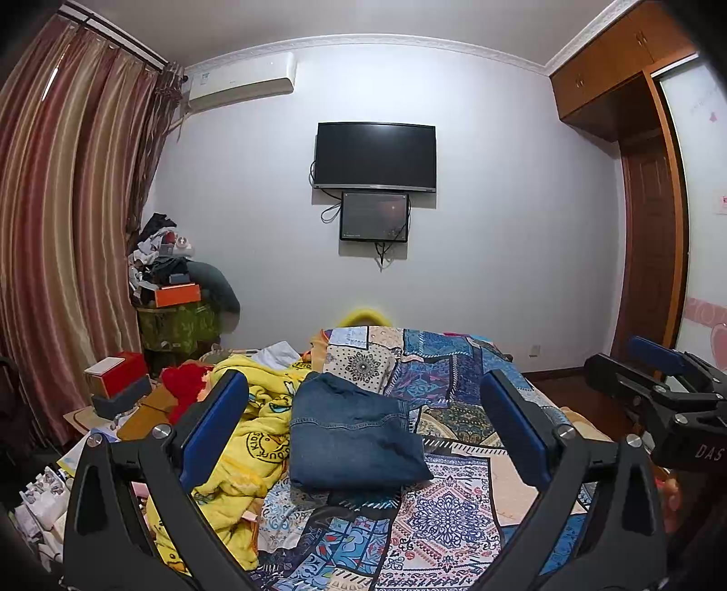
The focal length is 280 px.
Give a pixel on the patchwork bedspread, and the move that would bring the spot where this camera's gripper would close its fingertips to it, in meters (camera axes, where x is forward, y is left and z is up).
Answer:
[435,523], offset (0.172, -0.108, -0.311)

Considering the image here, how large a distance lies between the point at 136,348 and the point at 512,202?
8.375 ft

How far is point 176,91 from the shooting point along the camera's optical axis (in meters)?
1.320

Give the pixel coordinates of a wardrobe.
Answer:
(644, 227)

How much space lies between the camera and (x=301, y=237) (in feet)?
5.427

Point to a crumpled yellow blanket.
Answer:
(246, 432)

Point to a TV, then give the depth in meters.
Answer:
(374,157), 1.492 meters

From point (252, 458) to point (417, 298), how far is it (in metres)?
1.406

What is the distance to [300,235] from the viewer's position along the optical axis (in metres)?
1.652

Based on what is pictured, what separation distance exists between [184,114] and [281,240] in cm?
138.8

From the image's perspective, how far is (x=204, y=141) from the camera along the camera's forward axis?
5.060 ft

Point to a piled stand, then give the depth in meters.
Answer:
[177, 309], 1.279 meters

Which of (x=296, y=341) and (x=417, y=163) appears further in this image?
(x=296, y=341)

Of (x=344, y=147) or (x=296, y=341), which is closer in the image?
(x=344, y=147)

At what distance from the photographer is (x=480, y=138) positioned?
1498mm

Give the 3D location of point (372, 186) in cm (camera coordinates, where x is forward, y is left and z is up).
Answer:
(152.1, -5.0, 61.6)

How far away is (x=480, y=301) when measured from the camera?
5.569 ft

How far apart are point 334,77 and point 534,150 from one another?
1.452 meters

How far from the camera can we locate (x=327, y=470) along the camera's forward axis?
38.0 centimetres

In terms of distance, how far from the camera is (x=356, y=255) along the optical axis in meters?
1.667

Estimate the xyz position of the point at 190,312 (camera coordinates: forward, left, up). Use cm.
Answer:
(135.5, 98.2, -10.5)
